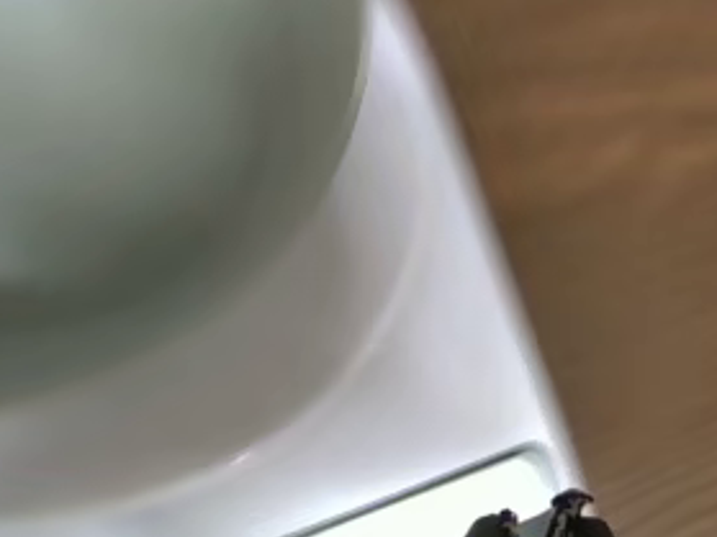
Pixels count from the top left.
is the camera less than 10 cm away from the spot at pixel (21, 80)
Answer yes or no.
no
